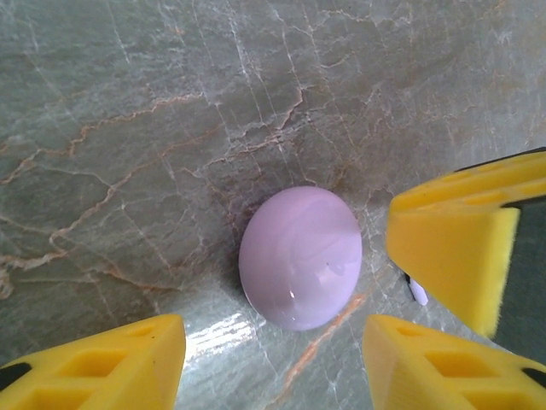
Tell me if the spot at pixel (207, 116) is beyond 8cm from the camera. (Y/N)
=> Y.
Estimate depth: the lavender charging case seen at (300, 256). Round it. Answer in a sentence.
=> It's roughly 10cm from the lens.
I want to know how far the spot at pixel (90, 325) is from the camera. Round it. Tell me briefly.
=> Approximately 9cm.
